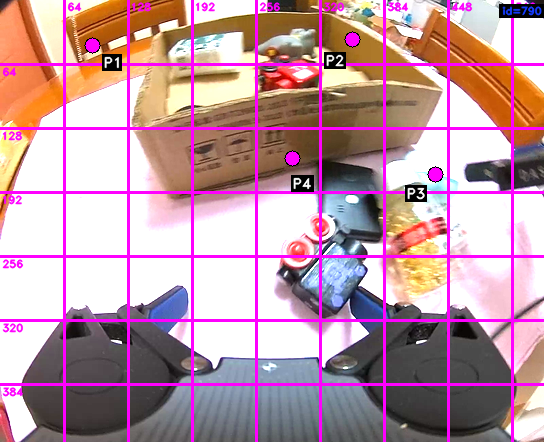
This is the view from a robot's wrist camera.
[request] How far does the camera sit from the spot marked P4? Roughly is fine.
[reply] 191 mm
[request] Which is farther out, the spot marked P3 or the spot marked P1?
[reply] the spot marked P1
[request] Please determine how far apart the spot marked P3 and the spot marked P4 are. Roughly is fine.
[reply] 119 mm
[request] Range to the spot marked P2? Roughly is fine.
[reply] 250 mm
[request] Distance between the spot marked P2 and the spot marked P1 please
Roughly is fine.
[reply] 738 mm
